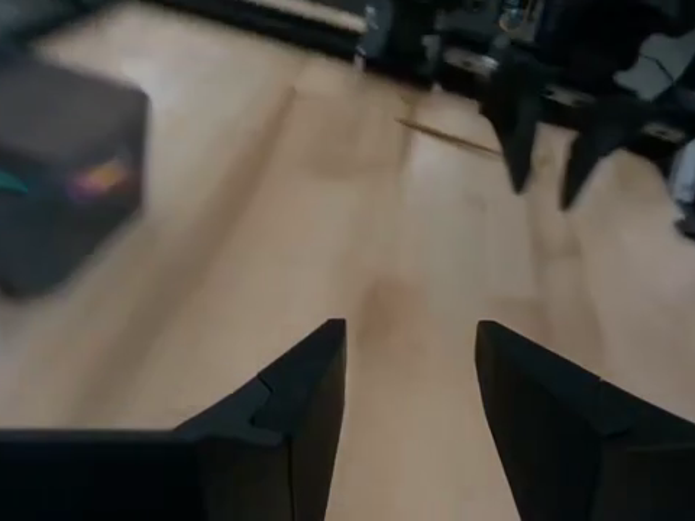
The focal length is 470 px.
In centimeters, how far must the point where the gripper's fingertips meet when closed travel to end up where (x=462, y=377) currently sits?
21.0

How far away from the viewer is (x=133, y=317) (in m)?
0.289

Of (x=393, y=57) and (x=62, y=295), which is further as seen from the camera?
(x=393, y=57)

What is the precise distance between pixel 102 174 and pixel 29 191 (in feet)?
0.163

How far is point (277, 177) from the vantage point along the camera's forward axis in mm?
416

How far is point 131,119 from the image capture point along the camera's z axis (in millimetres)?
302

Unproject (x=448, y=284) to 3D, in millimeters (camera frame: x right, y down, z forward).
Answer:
(79, 19, 361)

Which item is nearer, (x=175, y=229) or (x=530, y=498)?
(x=530, y=498)

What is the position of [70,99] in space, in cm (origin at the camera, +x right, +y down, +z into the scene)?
(-19.1, -11.1, 33.4)

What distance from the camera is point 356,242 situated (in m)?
0.375

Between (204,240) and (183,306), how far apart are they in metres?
0.061

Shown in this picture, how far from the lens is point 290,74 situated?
22.18 inches

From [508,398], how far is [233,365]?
22.0 cm

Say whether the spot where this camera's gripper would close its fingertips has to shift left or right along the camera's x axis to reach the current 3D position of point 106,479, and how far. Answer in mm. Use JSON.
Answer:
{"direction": "left", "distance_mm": 35}

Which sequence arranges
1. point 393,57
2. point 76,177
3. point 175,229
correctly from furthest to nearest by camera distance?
point 393,57
point 175,229
point 76,177

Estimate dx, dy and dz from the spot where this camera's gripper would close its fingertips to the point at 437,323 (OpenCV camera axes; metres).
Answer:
(0.048, 0.025, 0.222)

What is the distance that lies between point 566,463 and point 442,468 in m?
0.210

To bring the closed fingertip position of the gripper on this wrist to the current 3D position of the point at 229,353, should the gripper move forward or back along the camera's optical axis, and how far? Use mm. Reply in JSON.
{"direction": "forward", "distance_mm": 175}

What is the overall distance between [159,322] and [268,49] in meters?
0.435

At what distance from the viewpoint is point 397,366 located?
0.299 meters

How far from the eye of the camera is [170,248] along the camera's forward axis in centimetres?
33.4

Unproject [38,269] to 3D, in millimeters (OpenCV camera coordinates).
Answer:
(-178, 6, 279)

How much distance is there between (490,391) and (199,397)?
8.12 inches

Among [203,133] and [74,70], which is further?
[203,133]

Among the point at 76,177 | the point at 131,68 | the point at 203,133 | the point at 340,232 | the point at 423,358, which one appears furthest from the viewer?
the point at 131,68

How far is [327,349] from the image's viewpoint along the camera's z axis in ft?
0.287

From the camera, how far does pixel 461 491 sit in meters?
0.248
